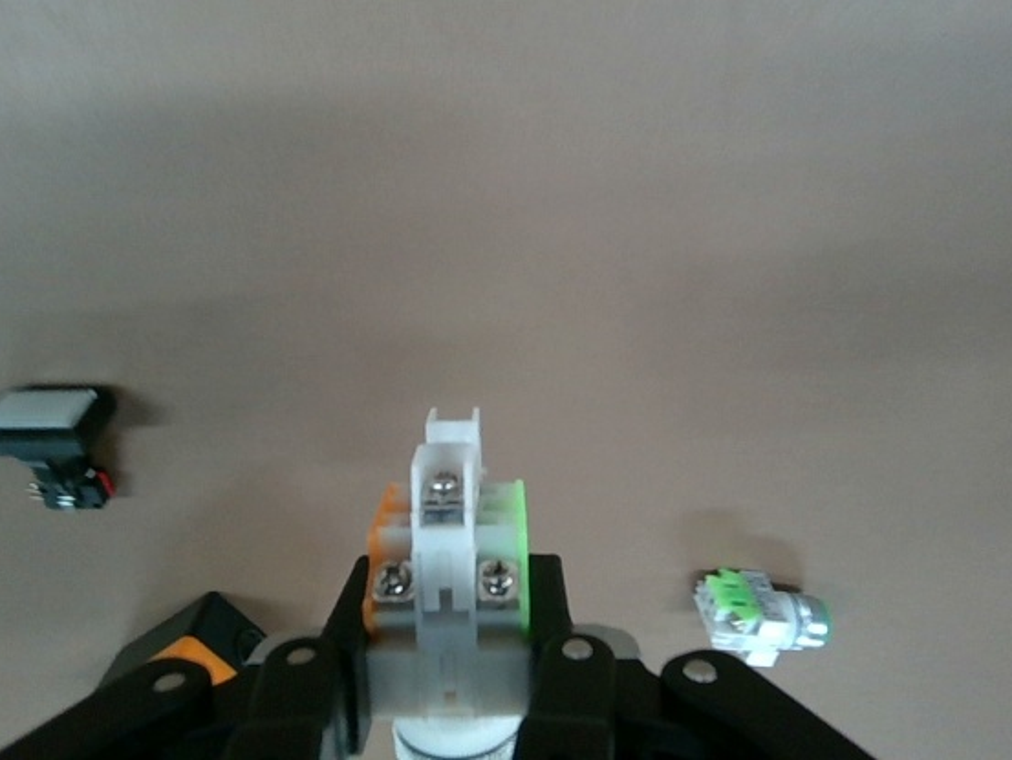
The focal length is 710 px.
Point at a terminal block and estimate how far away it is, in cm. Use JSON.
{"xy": [756, 621], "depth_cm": 34.5}
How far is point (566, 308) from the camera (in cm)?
31.5
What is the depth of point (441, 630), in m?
0.127
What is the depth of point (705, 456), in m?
0.347
